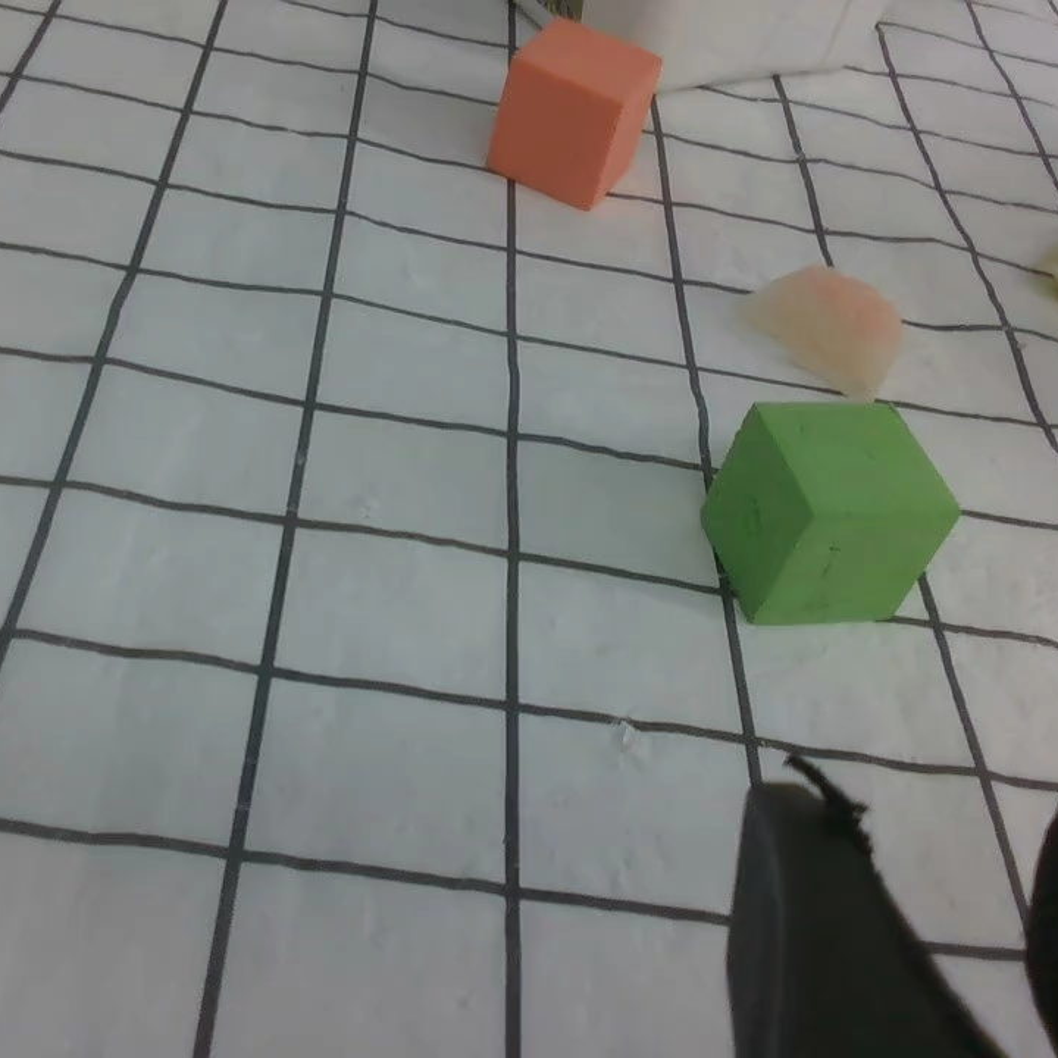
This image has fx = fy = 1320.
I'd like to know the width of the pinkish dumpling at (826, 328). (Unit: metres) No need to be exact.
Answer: 0.03 metres
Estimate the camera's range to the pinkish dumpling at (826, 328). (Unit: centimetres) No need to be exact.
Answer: 37 centimetres
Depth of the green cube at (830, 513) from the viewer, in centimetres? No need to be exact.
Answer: 27 centimetres
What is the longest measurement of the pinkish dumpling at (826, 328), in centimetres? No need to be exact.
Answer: 4 centimetres
